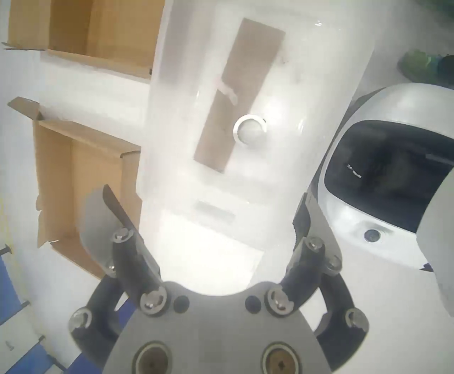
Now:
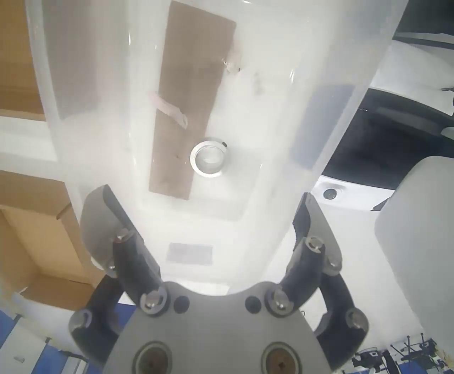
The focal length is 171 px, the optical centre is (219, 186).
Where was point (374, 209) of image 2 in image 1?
[424, 267]
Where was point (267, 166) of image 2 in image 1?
[300, 148]
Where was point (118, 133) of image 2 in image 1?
[184, 106]
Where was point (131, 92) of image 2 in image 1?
[202, 76]
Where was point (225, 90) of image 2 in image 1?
[271, 78]
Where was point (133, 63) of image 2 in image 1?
[209, 56]
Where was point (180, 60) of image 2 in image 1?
[242, 55]
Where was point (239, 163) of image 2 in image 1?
[274, 141]
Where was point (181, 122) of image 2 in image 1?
[233, 100]
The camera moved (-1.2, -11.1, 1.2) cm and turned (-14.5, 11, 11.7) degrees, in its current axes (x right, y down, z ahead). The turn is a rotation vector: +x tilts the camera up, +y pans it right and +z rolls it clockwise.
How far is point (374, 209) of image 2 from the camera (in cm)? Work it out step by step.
In image 1: (424, 267)
Lens distortion: too large to triangulate
Depth ≈ 73.3 cm
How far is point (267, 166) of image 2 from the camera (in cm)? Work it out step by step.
In image 1: (300, 148)
Lens distortion: small
Corrected for the turn = (300, 148) rotated by (14.5, -11, -11.7) degrees = (255, 90)
Parallax in y = 90 - 166 = -76 px
Pixels from centre = 90 - 186 = -96 px
Depth = (focal length * move down - pixels from centre * move ahead) / parallax = (171 * (-11.1) - (-96) * 1.2) / (-76) = (-1898.1 - (-115.2)) / (-76) = -1782.9 / (-76) = 23.5 cm
